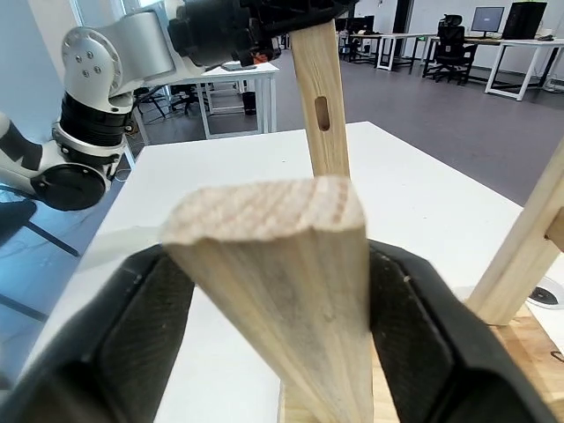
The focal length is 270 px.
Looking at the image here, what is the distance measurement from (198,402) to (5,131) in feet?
1.022

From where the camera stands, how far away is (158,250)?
7.2 cm

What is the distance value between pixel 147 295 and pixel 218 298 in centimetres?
1.9

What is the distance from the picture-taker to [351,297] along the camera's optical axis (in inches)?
2.89

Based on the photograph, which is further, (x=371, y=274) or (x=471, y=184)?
(x=471, y=184)

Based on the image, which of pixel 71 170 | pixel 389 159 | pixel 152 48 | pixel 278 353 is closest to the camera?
pixel 278 353

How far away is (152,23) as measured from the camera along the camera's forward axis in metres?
0.218

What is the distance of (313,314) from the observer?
7.5 centimetres

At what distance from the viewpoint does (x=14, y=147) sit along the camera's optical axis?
0.860 feet

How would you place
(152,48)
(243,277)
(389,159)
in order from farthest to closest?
(389,159)
(152,48)
(243,277)

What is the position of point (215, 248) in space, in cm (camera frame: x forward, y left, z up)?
(6.2, 1.5, -0.5)

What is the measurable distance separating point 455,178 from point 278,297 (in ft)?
1.933

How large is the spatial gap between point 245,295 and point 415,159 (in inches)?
25.42

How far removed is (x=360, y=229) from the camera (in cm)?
6.3

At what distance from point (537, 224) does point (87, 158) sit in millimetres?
417

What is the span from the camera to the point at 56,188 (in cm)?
29.2

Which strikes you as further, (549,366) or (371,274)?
(549,366)

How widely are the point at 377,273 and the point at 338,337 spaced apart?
26 mm

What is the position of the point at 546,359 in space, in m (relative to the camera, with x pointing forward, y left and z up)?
(0.241, -0.245, -0.122)

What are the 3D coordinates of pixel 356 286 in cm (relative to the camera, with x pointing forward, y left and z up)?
(7.2, -2.0, -1.6)

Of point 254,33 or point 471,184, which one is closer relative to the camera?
point 254,33

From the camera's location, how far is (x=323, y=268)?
66 mm

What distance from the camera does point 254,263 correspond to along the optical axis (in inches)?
2.51
